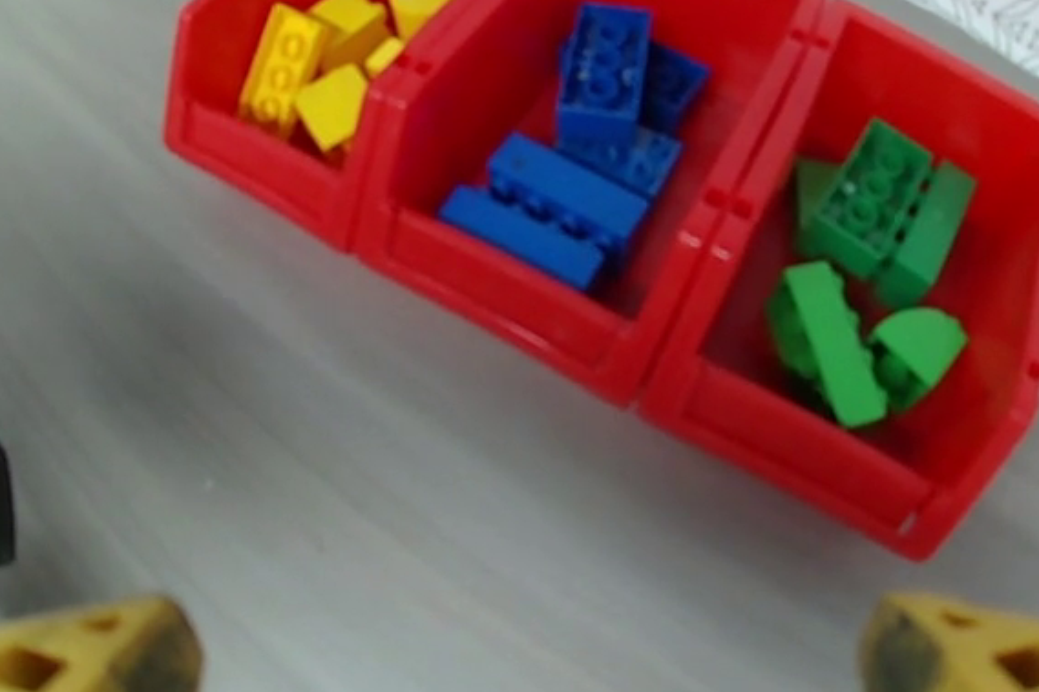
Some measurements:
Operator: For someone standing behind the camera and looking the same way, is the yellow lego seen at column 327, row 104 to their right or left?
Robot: Left.
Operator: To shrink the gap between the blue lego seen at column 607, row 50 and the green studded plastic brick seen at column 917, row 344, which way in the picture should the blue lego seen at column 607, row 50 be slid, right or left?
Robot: Right.
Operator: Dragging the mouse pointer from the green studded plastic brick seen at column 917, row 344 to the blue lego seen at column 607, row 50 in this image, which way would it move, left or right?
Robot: Left.
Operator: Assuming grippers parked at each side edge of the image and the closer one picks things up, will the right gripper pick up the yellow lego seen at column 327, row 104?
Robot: No.
